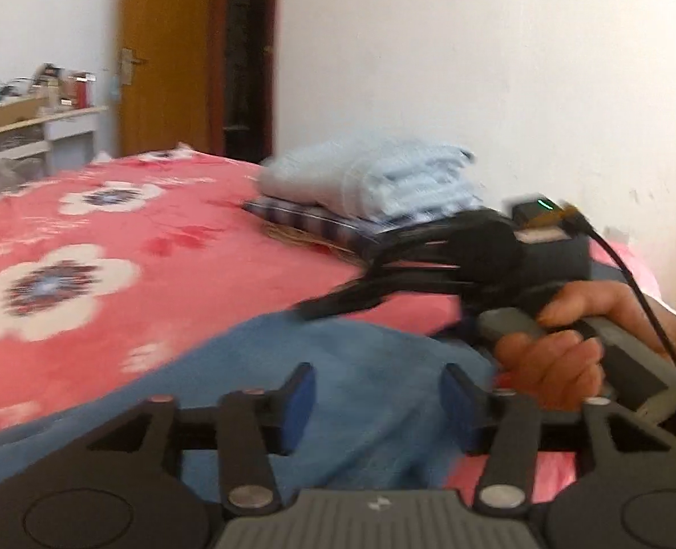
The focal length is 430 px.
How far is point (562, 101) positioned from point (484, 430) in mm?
1353

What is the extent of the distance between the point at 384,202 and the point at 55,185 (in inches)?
37.46

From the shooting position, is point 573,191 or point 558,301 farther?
point 573,191

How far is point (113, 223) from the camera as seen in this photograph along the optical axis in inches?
25.45

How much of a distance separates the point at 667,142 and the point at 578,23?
0.46 metres

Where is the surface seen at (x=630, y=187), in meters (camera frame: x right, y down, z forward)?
(0.877, -0.266, 1.055)

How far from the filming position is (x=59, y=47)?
5.935 ft

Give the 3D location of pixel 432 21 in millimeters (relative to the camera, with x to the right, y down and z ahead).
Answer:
(323, -919, 1333)

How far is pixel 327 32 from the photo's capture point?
169.9 cm

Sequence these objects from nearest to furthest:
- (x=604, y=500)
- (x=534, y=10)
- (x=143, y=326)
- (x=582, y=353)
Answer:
(x=604, y=500)
(x=582, y=353)
(x=143, y=326)
(x=534, y=10)

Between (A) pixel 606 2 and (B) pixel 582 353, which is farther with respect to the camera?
(A) pixel 606 2

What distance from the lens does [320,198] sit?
510mm

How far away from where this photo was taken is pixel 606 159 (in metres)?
1.08

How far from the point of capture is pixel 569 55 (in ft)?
3.44

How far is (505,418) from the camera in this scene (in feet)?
0.28

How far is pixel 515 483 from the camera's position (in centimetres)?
6.1

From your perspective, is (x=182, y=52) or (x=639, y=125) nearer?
(x=639, y=125)

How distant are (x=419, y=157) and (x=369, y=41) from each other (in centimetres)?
132.5

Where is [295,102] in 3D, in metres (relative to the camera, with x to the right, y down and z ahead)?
(-0.218, -0.842, 1.979)

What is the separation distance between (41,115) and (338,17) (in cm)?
151.6

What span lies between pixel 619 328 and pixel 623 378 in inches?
1.17

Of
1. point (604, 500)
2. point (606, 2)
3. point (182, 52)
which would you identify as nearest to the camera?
point (604, 500)

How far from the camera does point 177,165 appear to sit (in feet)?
3.51
